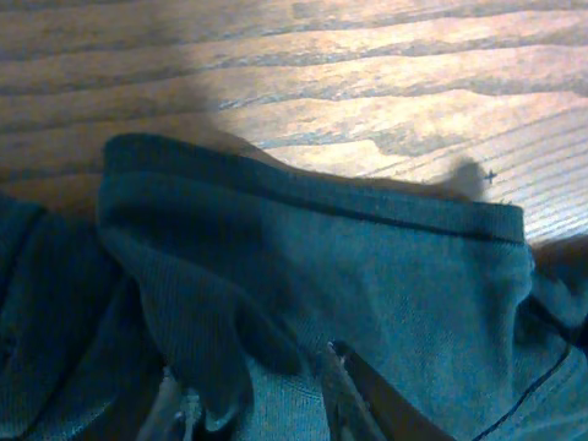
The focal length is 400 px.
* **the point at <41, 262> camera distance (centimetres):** 10.1
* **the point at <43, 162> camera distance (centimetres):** 11.2
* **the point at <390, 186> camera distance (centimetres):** 15.5
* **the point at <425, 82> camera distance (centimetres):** 15.0
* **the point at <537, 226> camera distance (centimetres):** 18.5
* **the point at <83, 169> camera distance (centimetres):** 11.6
